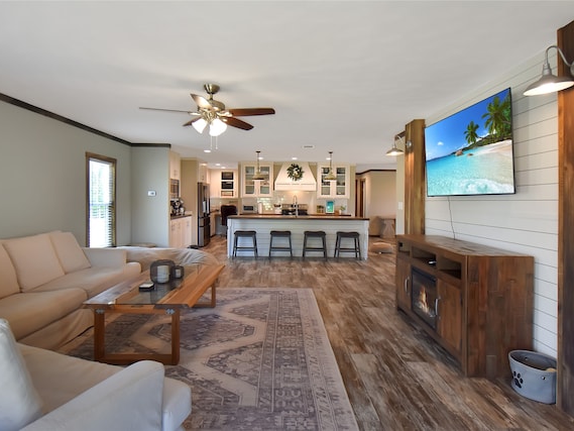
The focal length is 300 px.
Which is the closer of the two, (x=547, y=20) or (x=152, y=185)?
(x=547, y=20)

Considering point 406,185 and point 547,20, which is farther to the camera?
point 406,185

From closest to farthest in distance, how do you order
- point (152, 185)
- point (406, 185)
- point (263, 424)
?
point (263, 424), point (406, 185), point (152, 185)

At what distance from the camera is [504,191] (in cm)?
247

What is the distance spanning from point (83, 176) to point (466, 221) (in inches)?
212

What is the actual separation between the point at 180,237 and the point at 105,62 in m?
5.21

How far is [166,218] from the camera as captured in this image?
639cm

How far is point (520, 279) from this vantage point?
2287mm

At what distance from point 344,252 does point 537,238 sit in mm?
4810

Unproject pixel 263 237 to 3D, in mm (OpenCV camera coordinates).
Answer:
(-534, 507, 6957)

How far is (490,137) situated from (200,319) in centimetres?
327

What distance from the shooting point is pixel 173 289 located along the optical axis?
2.73 meters

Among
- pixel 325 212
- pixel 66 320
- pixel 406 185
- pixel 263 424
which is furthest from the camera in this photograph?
pixel 325 212

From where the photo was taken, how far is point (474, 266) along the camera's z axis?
226 cm

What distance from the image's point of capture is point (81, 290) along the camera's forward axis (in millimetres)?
2934

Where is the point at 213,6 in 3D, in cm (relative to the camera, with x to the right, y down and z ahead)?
(-44, -124, 180)

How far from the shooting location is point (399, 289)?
11.6ft

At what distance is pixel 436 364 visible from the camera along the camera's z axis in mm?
2472

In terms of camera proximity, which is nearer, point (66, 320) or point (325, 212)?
point (66, 320)

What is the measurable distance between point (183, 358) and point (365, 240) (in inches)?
204

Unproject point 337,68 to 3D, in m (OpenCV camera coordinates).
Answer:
(0.43, -1.27, 2.62)

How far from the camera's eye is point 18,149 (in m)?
3.57

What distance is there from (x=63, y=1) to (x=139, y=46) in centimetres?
53
